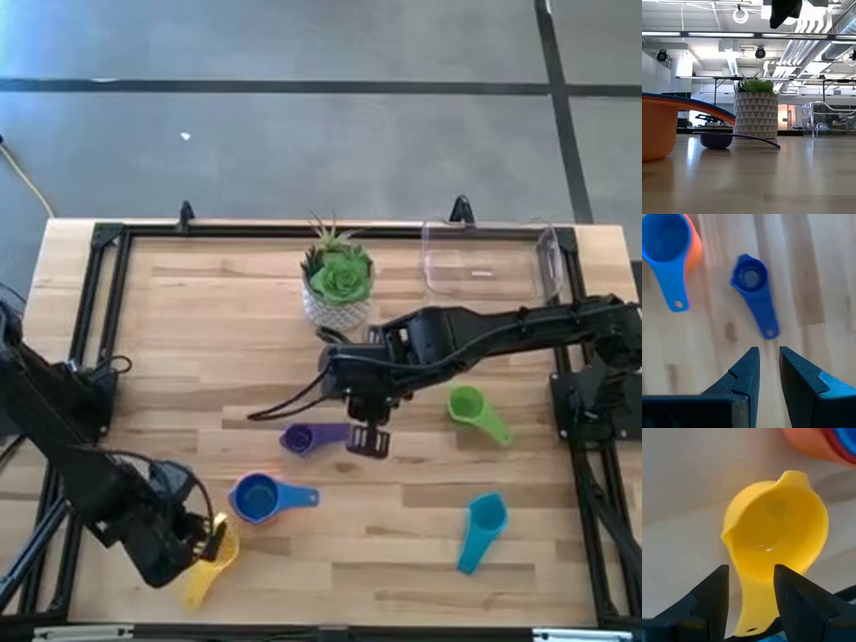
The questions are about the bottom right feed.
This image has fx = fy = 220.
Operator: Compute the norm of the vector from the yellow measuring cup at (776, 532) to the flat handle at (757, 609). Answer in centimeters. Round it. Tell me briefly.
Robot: I'd say 6cm.
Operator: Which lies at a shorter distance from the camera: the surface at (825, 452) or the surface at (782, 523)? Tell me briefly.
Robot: The surface at (825, 452), by the look of it.
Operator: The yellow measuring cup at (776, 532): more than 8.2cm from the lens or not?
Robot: Yes.
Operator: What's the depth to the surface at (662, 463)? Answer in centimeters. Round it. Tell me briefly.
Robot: Maybe 14cm.
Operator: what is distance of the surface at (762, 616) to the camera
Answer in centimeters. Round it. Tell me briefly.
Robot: Its depth is about 18cm.
